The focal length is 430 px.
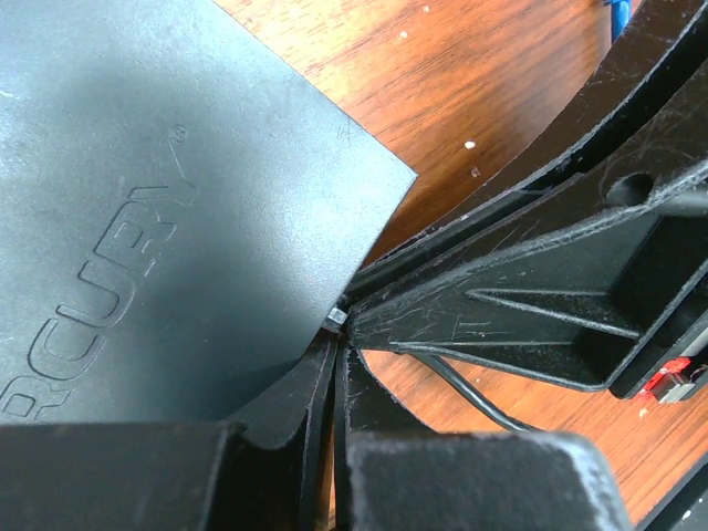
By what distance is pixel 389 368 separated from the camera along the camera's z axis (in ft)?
0.549

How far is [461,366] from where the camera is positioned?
0.183 metres

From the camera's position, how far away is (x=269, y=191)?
0.101 meters

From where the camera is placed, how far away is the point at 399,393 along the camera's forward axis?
17.2 centimetres

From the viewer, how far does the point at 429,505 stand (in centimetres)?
3.0

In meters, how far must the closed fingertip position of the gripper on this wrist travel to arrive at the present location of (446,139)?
0.080

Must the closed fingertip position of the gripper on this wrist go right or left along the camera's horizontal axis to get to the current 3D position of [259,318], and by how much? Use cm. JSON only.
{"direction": "left", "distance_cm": 1.7}

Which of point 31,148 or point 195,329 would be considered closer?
point 31,148

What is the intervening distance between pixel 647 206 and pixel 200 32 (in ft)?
0.334

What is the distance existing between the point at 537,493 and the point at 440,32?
0.147 meters

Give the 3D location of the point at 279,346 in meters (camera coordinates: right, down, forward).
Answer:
(-0.021, 0.020, 0.112)

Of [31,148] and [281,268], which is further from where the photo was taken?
[281,268]

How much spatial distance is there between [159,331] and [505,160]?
13.4cm

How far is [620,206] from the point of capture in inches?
3.81

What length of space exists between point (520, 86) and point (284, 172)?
0.354 ft

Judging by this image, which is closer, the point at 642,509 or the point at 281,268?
the point at 281,268

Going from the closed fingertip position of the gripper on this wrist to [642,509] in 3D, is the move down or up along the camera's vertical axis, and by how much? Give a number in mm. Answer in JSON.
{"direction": "down", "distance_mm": 133}

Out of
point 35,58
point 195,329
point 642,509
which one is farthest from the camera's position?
point 642,509

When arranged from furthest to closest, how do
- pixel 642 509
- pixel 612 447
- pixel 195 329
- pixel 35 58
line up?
1. pixel 642 509
2. pixel 612 447
3. pixel 195 329
4. pixel 35 58

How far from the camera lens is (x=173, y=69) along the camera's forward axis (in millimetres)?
88

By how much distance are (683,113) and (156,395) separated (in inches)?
5.37

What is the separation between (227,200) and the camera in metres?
0.099

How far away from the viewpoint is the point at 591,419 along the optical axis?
0.765ft

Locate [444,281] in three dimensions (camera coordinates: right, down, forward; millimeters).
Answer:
(22, 3, 115)

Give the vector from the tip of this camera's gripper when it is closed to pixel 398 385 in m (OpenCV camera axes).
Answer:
(0.023, 0.022, 0.023)

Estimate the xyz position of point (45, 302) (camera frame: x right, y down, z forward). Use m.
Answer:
(-0.066, 0.007, 0.090)

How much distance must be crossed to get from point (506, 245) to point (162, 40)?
0.090 m
